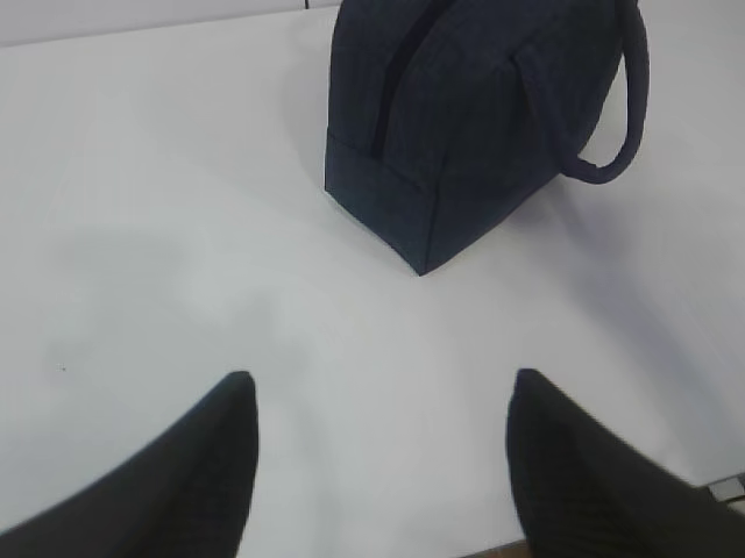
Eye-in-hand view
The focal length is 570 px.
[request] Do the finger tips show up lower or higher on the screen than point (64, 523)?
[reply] higher
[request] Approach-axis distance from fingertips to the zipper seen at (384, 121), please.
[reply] 26.8 cm
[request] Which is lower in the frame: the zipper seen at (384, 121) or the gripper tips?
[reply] the gripper tips
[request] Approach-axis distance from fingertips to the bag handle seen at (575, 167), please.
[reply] 25.3 cm
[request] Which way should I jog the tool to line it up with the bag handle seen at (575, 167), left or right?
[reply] right
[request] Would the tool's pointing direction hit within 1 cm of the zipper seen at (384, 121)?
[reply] no
